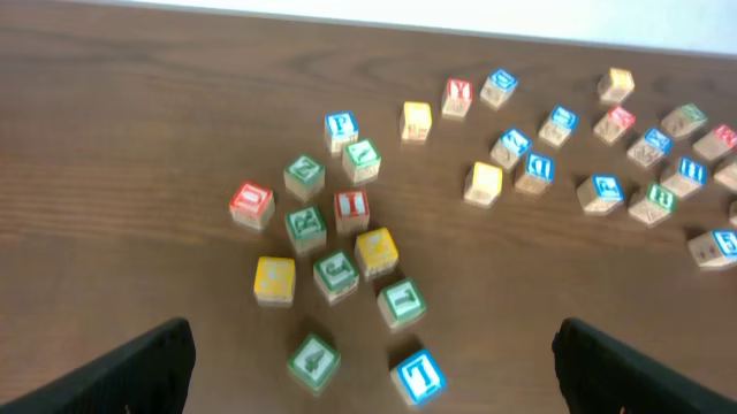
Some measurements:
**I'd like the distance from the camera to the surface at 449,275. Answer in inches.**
14.4in

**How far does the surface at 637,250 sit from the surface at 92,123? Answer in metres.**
0.607m

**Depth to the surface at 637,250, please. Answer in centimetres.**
40.6cm

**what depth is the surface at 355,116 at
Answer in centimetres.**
44.7cm

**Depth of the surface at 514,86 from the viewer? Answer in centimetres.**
47.2cm

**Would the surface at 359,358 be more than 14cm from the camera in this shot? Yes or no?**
Yes

